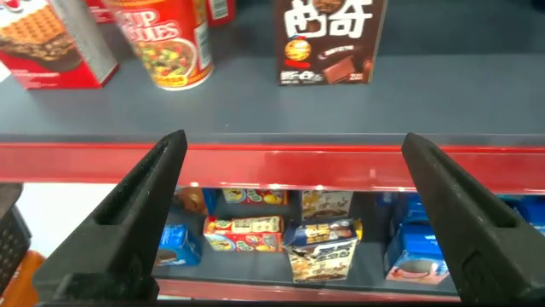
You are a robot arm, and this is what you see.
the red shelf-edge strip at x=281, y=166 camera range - 22 cm.
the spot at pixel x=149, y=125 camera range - 24 cm.
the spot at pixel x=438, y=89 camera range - 25 cm.
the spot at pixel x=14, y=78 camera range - 30 cm.
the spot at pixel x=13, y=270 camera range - 28 cm.
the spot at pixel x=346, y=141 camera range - 22 cm.
